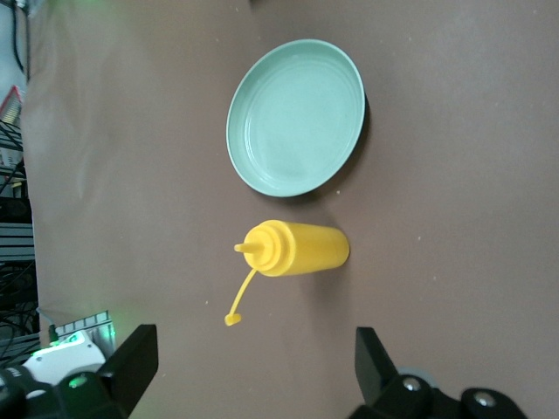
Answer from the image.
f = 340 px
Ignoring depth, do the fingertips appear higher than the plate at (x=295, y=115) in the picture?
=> no
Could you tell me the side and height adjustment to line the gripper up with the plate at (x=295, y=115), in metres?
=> 0.032 m right / 0.151 m up
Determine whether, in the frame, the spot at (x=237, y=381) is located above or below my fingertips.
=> below
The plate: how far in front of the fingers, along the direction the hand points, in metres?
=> 0.296 m
